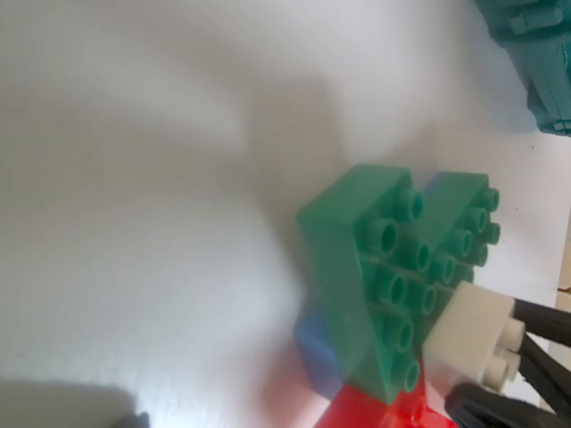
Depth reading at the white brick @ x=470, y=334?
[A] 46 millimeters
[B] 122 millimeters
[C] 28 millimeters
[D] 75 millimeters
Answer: [B]
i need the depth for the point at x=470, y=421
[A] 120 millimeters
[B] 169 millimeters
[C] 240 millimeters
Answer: [A]
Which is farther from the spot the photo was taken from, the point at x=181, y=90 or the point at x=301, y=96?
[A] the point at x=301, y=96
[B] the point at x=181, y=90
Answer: [A]
